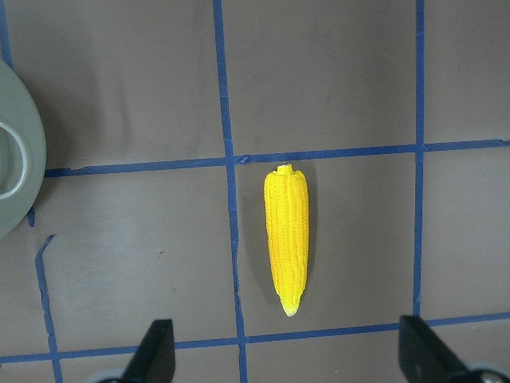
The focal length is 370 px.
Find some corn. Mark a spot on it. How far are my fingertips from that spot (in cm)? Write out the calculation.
Where the fingertips would meet: at (284, 326), depth ≈ 16.0 cm
Corn: at (285, 191), depth ≈ 42.4 cm
Ahead = object depth - fingertip depth = 42.4 - 16.0 = 26.4 cm
Right of the fingertips ≈ 2.2 cm
Down from the fingertips ≈ -6.0 cm
Distance = √(ahead² + right² + down²) = √(26.4² + 2.2² + (-6.0)²) = 27.2 cm
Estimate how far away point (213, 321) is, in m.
0.496
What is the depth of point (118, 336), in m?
0.493
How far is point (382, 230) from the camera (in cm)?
48.5
